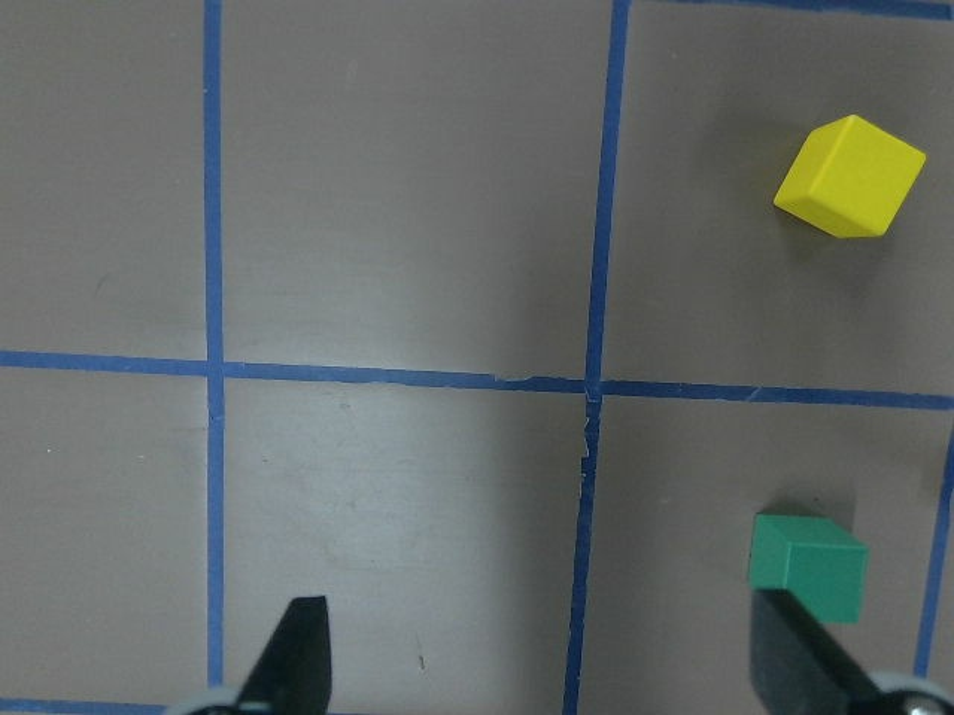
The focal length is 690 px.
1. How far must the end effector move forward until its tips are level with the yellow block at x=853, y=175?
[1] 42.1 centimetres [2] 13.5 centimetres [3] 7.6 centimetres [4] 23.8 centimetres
[4]
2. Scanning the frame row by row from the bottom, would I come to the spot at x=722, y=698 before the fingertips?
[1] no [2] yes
[2]
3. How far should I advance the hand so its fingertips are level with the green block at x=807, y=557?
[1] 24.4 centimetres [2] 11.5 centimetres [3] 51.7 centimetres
[1]
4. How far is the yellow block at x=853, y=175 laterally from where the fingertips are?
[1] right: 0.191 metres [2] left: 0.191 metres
[1]
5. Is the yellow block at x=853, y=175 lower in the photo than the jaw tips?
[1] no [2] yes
[1]
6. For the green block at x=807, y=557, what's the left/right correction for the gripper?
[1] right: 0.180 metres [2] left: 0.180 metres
[1]
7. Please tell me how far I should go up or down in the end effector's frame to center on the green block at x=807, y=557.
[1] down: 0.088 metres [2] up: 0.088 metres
[1]
